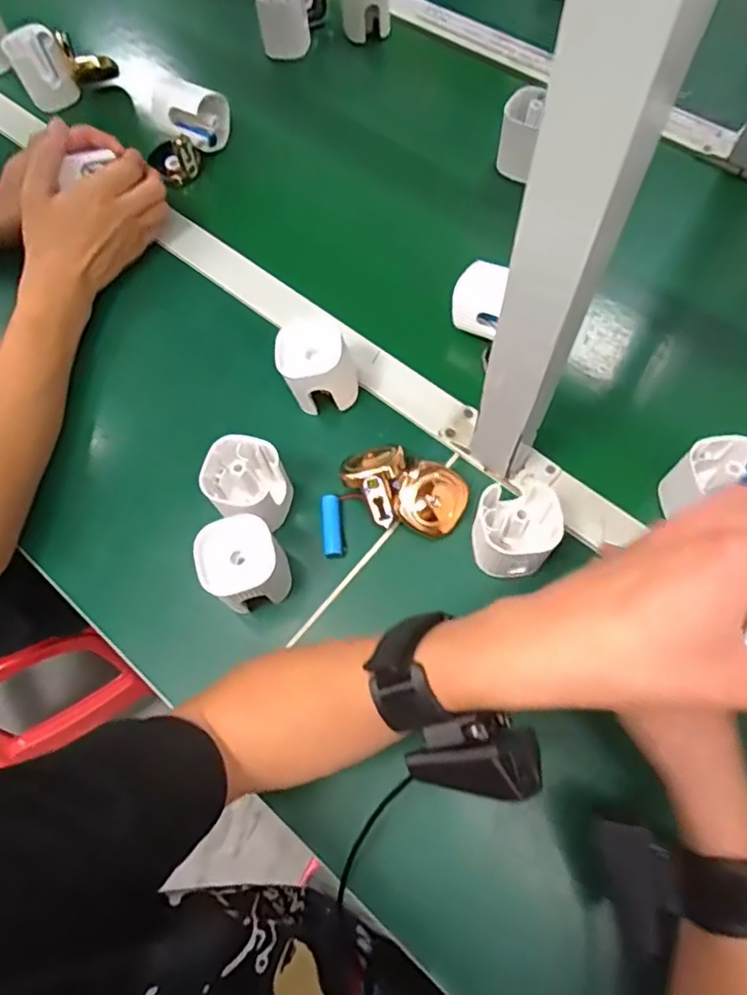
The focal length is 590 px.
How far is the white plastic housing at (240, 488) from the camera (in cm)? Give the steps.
Edge pixels: (201, 466), (293, 495)
Actual size ≈ 7.5 cm
Size in pixels = √((293 - 201)² + (495 - 466)²) = 96 px
Depth = focal length · actual size / size in pixels = 590 · 7.5 / 96 = 46.1 cm
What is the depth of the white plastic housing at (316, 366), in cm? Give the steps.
Edge pixels: (316, 319), (316, 415)
Actual size ≈ 8.2 cm
Size in pixels = 415 - 319 = 96 px
Depth = focal length · actual size / size in pixels = 590 · 8.2 / 96 = 50.4 cm
